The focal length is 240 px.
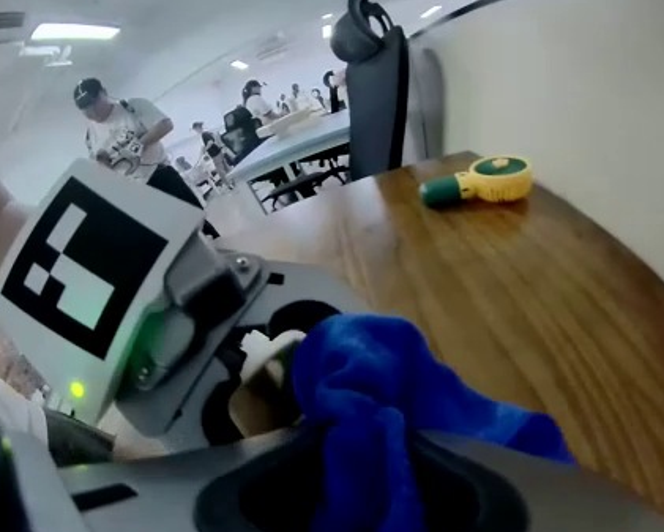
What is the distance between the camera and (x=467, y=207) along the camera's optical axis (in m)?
0.273

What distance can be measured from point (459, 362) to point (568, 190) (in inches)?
10.80

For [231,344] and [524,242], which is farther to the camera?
[524,242]

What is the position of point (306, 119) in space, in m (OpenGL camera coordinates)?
(-0.184, 0.978, -1.516)

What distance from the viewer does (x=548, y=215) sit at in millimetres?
212

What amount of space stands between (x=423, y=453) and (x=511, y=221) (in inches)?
10.38

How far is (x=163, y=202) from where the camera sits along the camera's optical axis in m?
0.085

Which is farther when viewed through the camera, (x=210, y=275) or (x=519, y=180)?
(x=519, y=180)

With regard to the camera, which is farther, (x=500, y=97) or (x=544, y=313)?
(x=500, y=97)

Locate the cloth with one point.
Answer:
(361, 483)

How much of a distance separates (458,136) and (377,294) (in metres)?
0.467

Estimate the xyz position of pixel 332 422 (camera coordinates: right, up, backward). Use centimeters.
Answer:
(-0.1, -6.0, -8.0)

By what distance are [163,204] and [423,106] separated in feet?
2.402

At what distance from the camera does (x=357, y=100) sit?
2.378 ft

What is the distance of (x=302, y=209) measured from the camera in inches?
17.34

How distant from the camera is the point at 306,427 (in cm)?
8.3

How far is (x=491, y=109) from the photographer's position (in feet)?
1.060

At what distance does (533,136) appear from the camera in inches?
9.79
